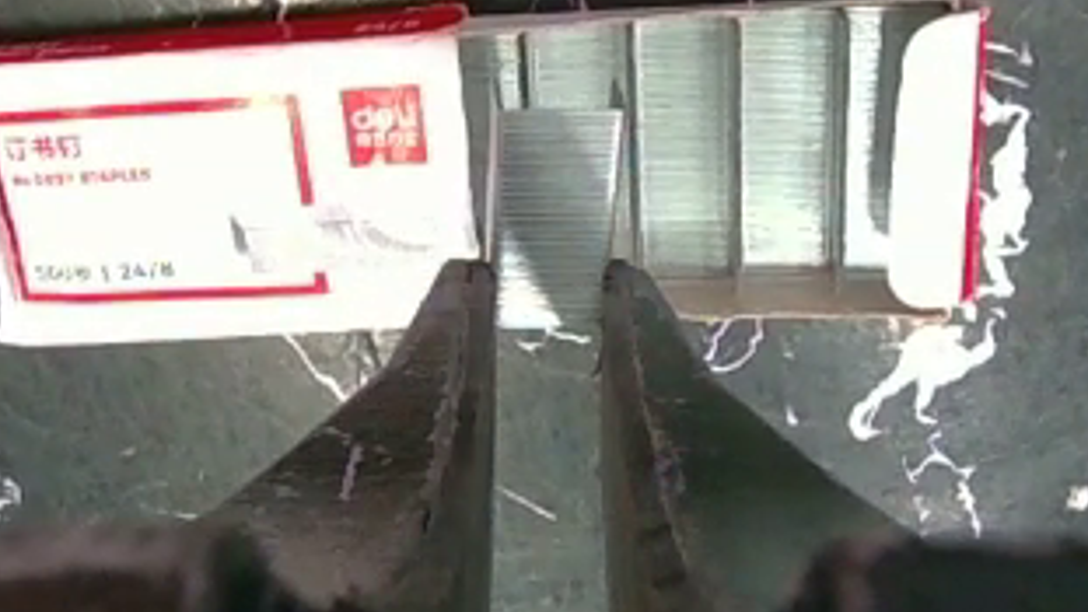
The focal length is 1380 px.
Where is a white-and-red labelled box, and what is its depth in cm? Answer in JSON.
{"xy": [204, 180], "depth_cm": 17.2}
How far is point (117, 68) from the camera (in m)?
0.169
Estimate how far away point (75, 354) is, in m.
0.194
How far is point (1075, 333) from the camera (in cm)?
18.1
